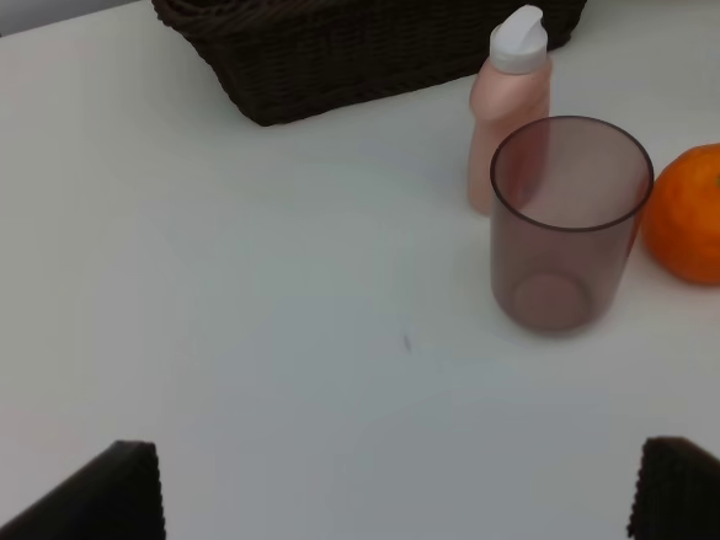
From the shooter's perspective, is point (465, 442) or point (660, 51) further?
point (660, 51)

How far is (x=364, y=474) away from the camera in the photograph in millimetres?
362

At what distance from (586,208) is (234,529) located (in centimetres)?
23.4

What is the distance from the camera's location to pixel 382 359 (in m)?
0.398

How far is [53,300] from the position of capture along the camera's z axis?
435 mm

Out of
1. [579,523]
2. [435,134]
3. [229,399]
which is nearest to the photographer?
[579,523]

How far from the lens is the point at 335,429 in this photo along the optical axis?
37.7 cm

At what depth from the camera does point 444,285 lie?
0.423 m

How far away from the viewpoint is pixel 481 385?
38.5 cm

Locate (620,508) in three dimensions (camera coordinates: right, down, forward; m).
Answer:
(0.119, 0.109, 0.342)

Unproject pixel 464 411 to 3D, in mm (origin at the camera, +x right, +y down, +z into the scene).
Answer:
(53, 72, 377)

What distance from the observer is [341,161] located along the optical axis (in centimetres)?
48.3

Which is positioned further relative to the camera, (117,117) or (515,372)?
(117,117)

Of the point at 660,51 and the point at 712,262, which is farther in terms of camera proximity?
the point at 660,51

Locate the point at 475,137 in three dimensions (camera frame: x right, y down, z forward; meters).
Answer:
(0.065, -0.074, 0.417)

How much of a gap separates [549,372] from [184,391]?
0.191 m

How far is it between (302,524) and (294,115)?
0.888ft

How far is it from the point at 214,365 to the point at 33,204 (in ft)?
0.574

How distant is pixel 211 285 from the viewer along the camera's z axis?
43.4 cm

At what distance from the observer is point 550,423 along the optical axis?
370 mm

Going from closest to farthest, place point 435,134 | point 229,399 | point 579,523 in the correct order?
point 579,523, point 229,399, point 435,134

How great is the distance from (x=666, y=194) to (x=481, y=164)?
0.099 metres

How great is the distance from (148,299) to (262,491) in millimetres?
136
